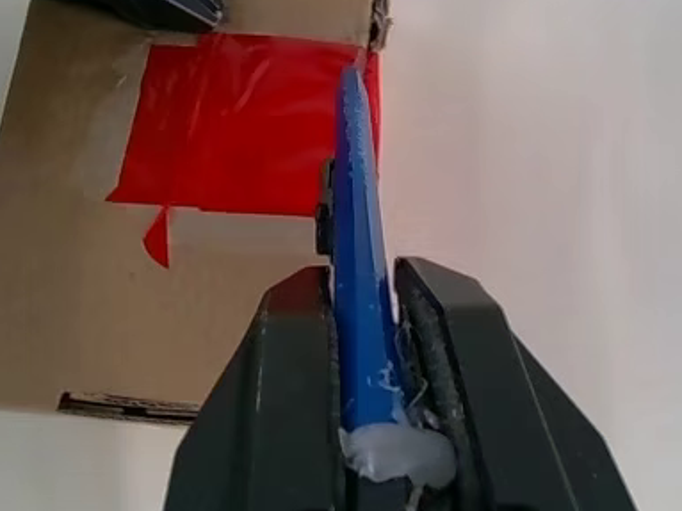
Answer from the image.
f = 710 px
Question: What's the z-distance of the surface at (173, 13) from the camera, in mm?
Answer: about 160 millimetres

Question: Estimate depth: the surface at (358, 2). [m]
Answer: about 0.170 metres

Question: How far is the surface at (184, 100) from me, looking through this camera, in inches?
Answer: about 6.4 inches

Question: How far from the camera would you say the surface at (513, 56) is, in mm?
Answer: about 237 millimetres

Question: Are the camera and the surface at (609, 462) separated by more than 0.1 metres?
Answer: no

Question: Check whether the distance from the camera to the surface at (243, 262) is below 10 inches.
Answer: yes

